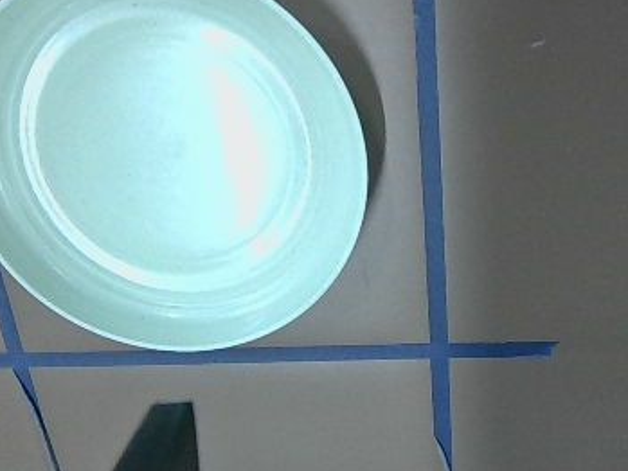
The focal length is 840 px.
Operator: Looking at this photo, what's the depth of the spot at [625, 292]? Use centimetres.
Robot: 41.9
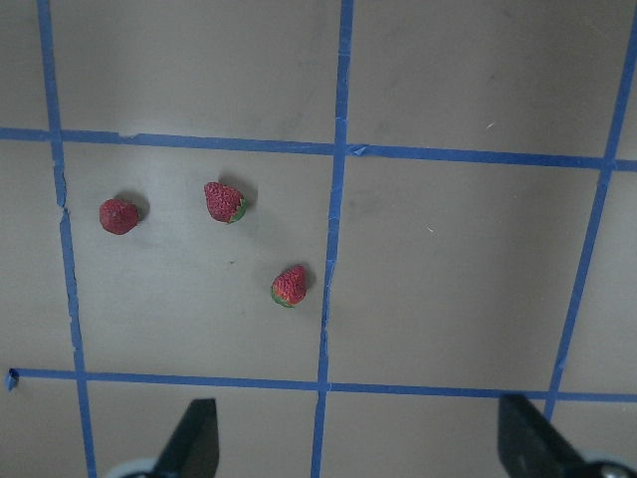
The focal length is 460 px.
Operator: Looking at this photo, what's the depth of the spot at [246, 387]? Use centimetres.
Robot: 46.8
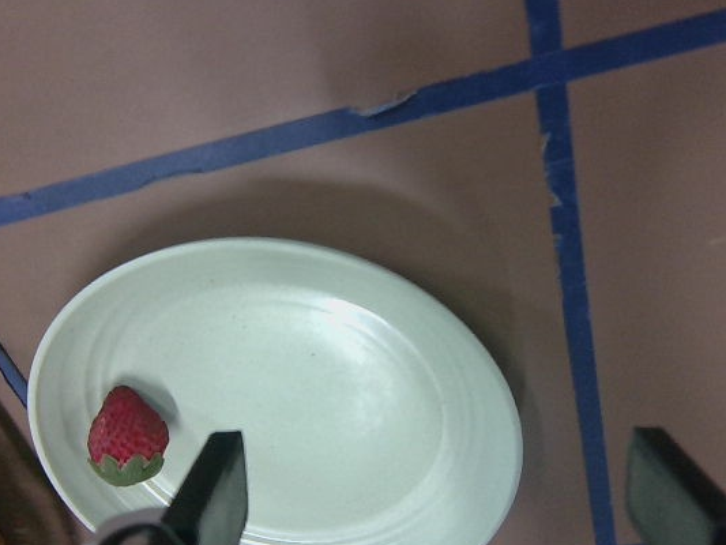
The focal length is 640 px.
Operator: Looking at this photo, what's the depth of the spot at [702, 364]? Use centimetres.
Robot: 24.6
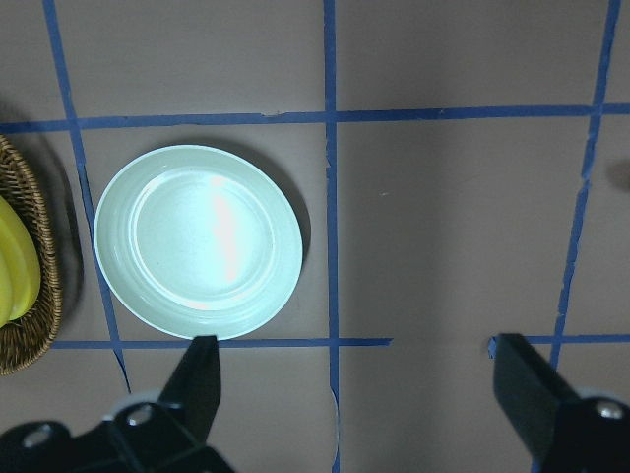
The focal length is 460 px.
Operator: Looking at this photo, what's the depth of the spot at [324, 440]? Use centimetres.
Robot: 53.9
